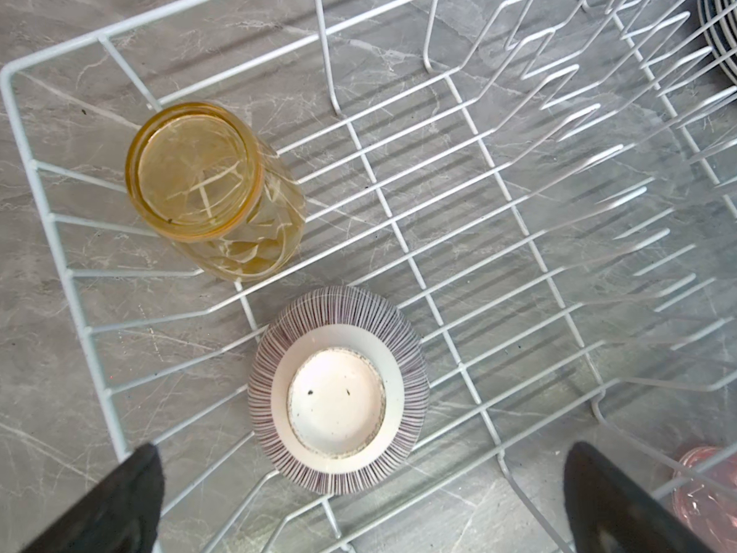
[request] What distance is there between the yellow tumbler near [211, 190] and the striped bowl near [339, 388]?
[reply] 11.0 cm
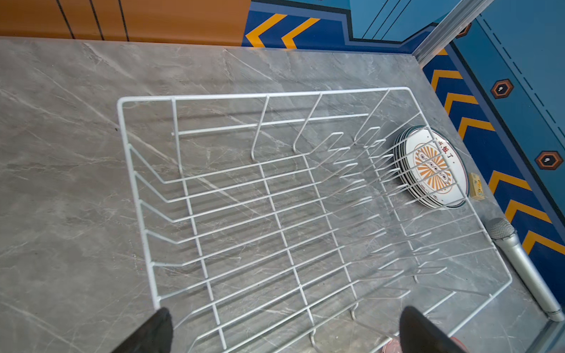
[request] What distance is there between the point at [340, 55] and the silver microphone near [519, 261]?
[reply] 59.2 cm
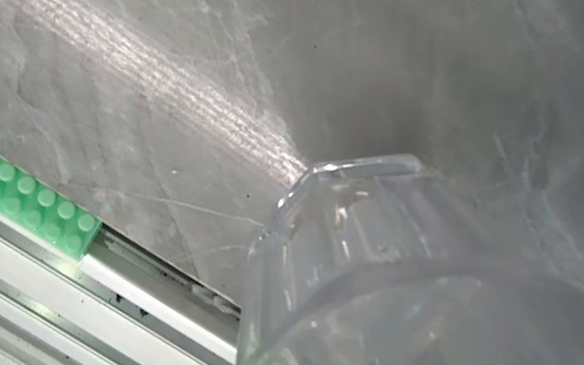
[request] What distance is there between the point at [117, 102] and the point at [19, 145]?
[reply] 4.9 cm
